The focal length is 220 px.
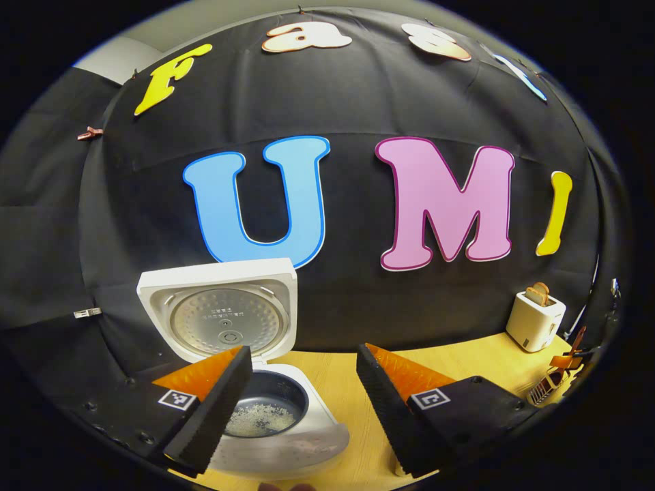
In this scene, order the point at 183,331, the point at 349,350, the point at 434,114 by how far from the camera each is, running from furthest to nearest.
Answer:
the point at 349,350, the point at 434,114, the point at 183,331

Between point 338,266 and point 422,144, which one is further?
point 338,266

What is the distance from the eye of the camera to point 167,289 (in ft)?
0.793

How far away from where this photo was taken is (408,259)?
441 mm

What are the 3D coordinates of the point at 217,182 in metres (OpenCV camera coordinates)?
(-0.235, -0.158, 0.412)

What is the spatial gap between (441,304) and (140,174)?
2.970 feet

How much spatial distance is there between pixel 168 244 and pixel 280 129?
431mm

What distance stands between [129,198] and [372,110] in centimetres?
69.6

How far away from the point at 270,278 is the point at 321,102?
39.4cm

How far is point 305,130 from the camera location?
0.376m

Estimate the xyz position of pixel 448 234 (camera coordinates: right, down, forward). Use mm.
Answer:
(257, -28, 411)

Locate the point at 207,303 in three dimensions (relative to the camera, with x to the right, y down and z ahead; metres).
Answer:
(-0.179, 0.100, 0.283)

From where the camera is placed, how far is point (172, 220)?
0.448 m

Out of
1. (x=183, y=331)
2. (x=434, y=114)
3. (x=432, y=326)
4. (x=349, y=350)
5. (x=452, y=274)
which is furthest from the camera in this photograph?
(x=349, y=350)

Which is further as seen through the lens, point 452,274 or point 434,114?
point 452,274

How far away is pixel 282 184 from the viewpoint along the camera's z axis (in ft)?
1.351

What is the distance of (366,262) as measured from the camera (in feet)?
1.487

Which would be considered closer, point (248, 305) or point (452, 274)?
point (248, 305)

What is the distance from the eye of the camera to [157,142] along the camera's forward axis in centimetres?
38.8

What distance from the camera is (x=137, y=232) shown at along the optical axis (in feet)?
1.526

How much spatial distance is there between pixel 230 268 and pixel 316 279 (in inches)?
9.00

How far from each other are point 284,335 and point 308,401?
15.3cm

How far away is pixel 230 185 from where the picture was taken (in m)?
0.414
